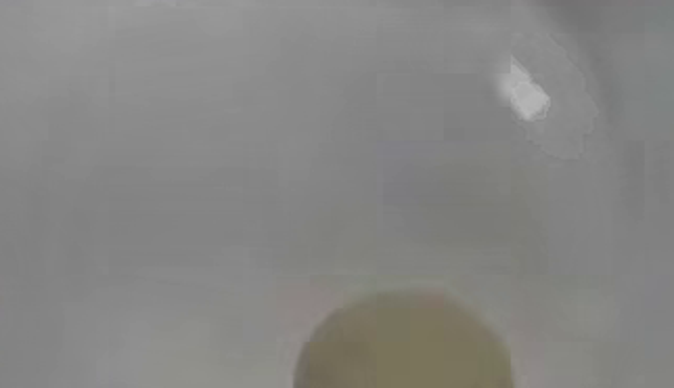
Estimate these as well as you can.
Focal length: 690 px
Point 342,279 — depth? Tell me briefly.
The distance from the camera to point 342,279 is 32 centimetres.
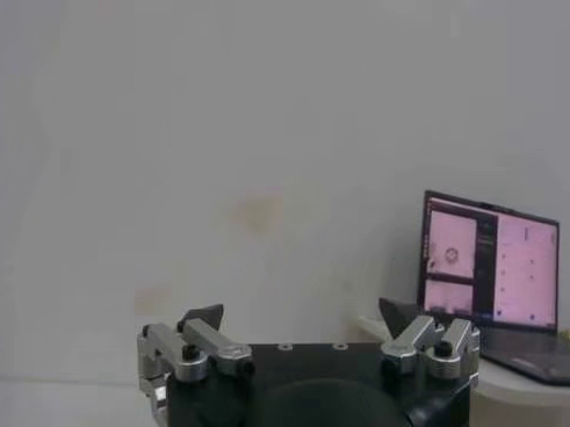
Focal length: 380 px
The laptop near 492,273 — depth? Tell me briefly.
The distance from the camera to the laptop near 492,273 is 75 centimetres.
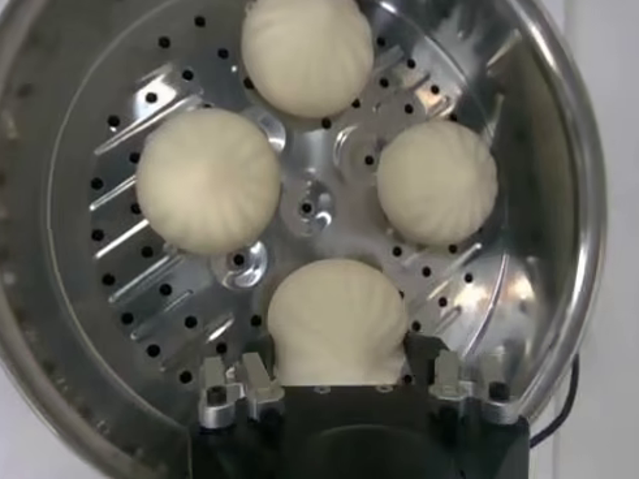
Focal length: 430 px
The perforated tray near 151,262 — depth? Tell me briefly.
The distance from the camera to the perforated tray near 151,262 is 24 centimetres.
